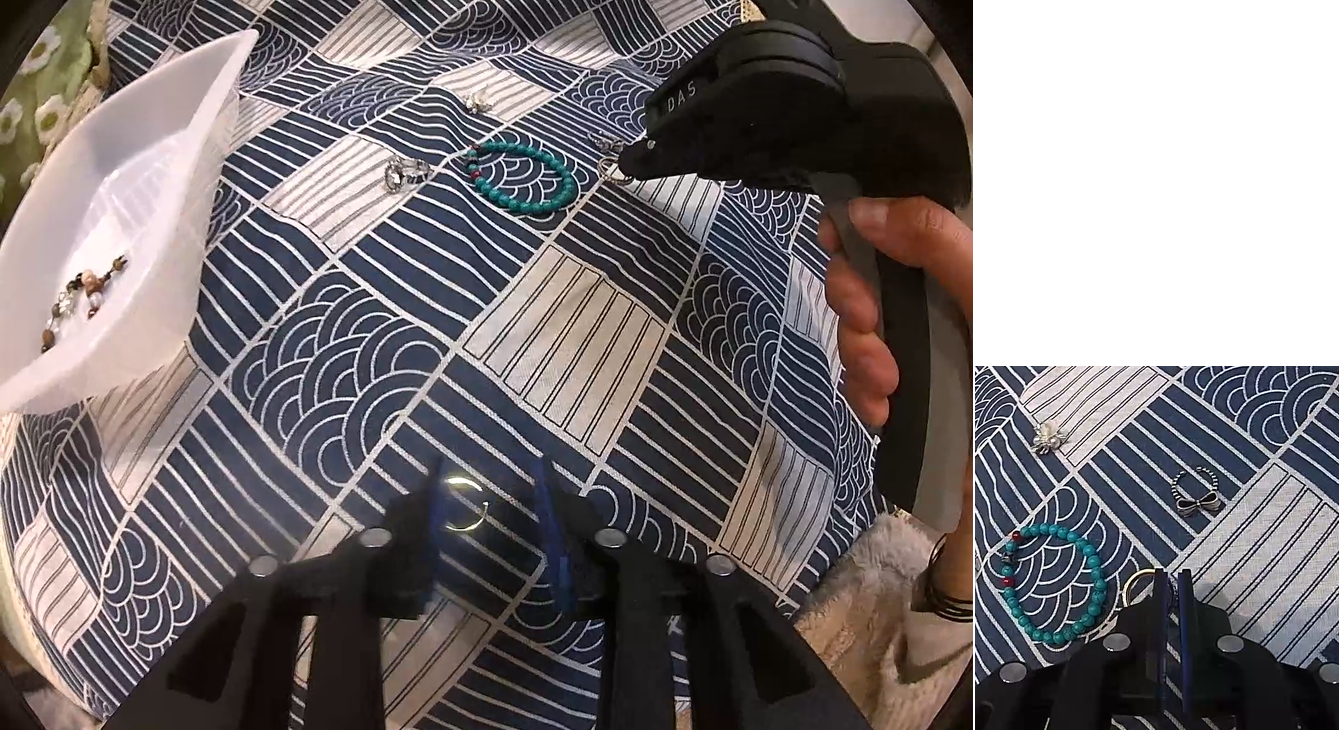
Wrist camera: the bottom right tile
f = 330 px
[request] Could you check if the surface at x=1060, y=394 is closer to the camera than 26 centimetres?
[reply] Yes
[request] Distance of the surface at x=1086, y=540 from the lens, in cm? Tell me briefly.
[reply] Approximately 16.0 centimetres.
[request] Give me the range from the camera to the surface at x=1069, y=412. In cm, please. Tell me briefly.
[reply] 18.1 centimetres.
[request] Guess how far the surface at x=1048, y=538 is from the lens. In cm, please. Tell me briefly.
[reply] Looks like 16.7 centimetres.
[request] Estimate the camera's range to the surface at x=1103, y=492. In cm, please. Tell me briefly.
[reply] 16.6 centimetres.
